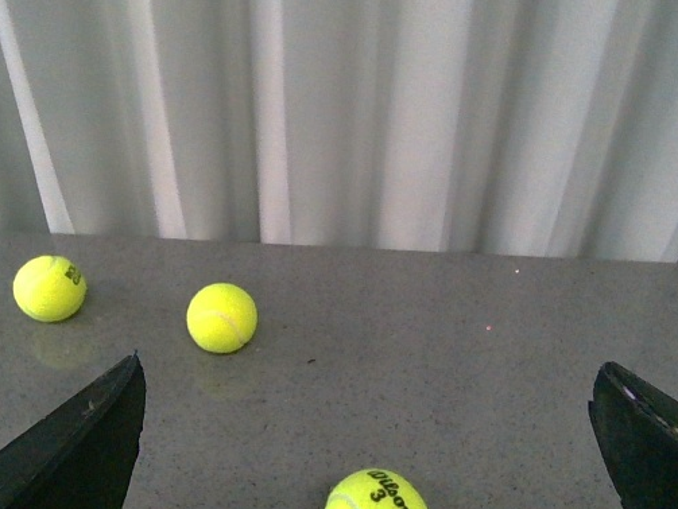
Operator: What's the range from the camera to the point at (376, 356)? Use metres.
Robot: 0.533
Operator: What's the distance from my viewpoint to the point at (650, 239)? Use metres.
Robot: 0.720
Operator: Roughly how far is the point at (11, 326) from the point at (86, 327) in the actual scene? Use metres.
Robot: 0.081
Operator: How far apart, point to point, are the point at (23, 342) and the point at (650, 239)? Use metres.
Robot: 0.762
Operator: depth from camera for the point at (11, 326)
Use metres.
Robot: 0.548
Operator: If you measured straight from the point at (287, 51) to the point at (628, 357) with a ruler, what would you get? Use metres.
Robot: 0.479
